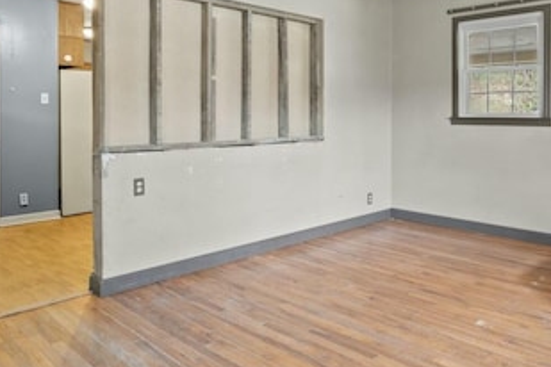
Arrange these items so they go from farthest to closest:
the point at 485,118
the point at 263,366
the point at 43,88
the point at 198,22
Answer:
the point at 43,88 → the point at 485,118 → the point at 198,22 → the point at 263,366

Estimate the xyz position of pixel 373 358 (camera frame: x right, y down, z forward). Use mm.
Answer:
(541, 911, 2723)

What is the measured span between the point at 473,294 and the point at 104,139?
113 inches

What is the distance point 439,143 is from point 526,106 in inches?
41.7

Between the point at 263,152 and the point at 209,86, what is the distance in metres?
0.86

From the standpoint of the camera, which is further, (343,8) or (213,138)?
(343,8)

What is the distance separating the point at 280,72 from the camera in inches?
186

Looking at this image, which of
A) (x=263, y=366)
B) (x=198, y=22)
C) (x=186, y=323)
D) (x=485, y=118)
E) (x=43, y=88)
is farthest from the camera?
(x=43, y=88)

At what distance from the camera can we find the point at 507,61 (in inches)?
189

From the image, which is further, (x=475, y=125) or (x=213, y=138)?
(x=475, y=125)

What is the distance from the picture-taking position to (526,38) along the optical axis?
4.60 metres

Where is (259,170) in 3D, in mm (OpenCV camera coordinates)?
(-128, -155, 4614)

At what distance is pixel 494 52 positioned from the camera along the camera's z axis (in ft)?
16.1

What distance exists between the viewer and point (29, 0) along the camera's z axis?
5.70 m

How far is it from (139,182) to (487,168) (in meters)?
3.51

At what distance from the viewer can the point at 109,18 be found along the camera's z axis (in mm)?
3526

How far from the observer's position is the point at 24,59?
579 cm

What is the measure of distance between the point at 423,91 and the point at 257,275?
9.77ft

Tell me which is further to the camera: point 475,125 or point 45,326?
point 475,125

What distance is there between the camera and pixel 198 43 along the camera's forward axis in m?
4.04

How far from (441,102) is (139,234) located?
3.53 meters

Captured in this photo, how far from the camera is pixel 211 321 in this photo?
326 centimetres

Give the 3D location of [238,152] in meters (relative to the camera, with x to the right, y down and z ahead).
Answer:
(-0.32, -0.31, 4.42)
